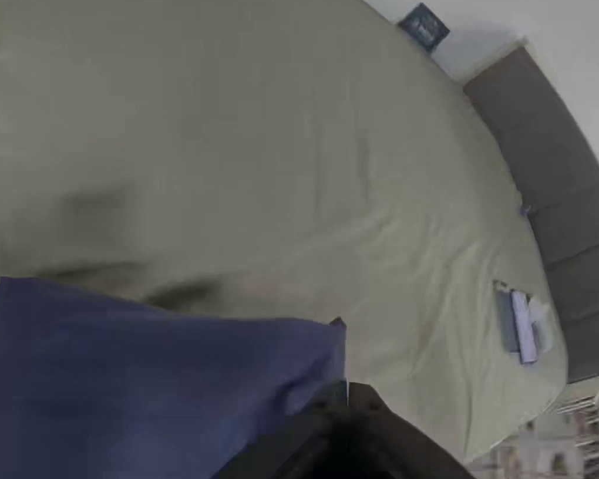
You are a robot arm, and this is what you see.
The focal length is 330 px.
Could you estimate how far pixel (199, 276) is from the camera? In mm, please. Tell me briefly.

Close to 235 mm.

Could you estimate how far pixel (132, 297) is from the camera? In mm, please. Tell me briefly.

Close to 198 mm.

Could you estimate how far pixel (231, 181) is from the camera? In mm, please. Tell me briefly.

Close to 286 mm.

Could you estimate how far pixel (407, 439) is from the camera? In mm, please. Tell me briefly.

Close to 71 mm.

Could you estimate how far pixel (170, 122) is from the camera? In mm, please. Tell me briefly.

Close to 267 mm.

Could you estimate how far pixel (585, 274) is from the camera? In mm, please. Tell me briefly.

Close to 641 mm.

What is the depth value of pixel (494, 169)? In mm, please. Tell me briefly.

That's 799 mm.

